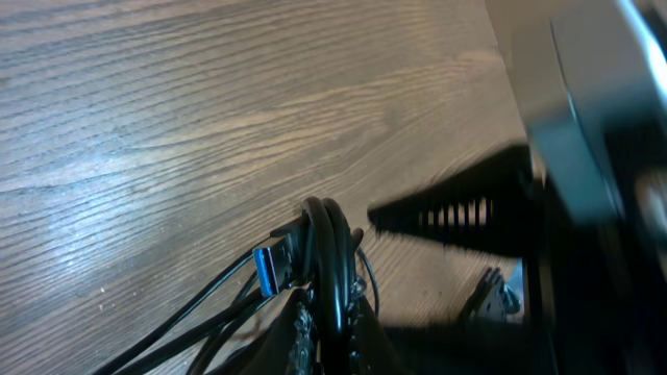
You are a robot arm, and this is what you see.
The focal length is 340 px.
Between pixel (42, 329) and pixel (201, 108), which is further from where the shot was taken? Answer: That would be pixel (201, 108).
the camera and pixel (165, 186) more than 20 centimetres apart? True or false? Answer: true
Out of pixel (505, 44) and pixel (218, 318), which one is the farther away? Answer: pixel (505, 44)
